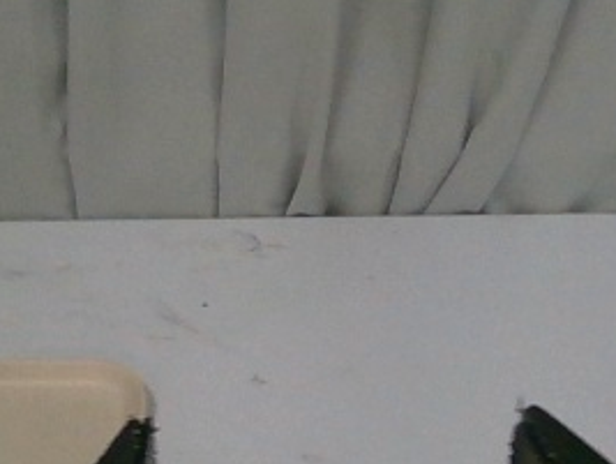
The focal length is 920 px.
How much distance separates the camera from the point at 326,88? The point at 326,88 sits about 56.4 centimeters away.
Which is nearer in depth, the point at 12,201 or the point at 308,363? The point at 308,363.
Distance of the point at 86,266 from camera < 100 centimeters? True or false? True.
